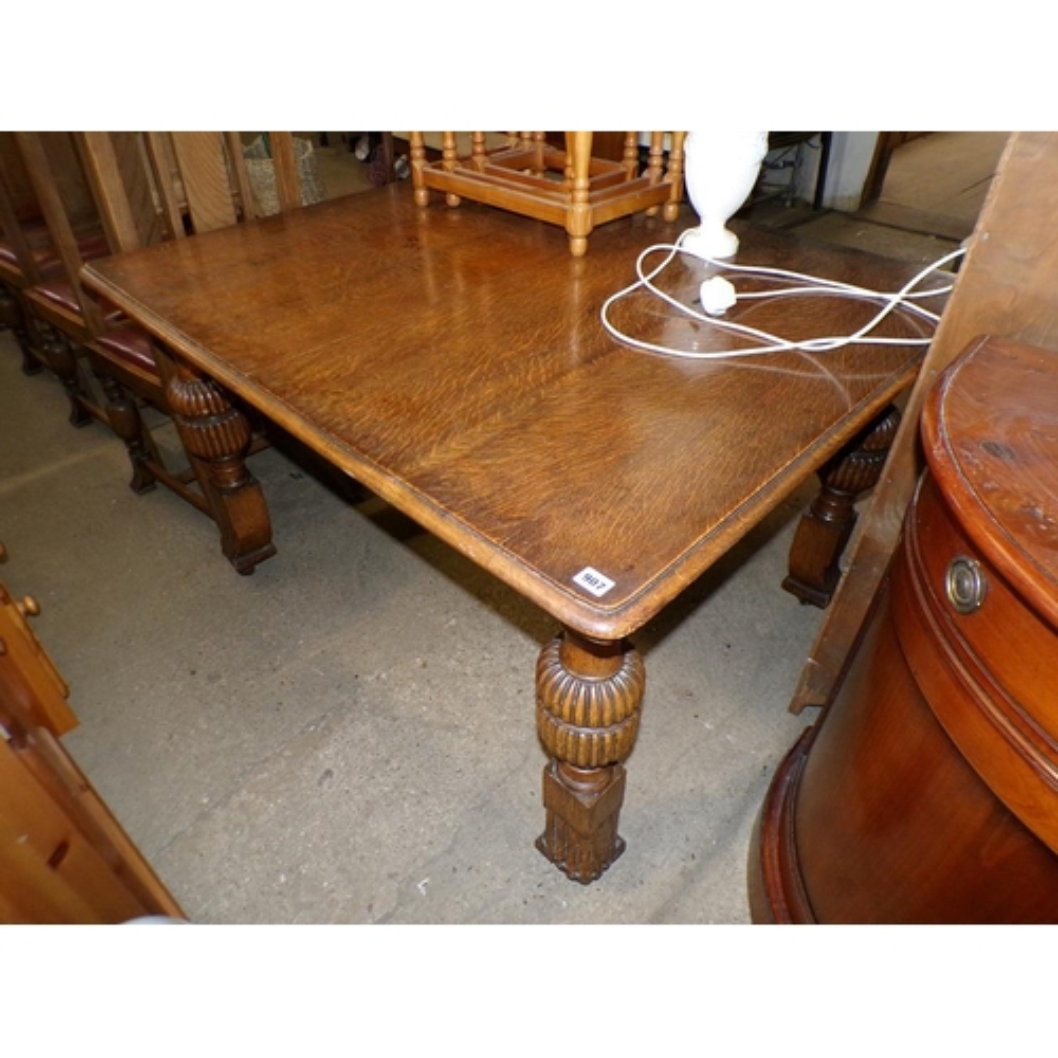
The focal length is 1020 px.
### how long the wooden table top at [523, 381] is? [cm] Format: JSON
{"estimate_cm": 145.4}

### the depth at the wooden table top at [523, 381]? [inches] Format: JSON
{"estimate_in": 76.2}

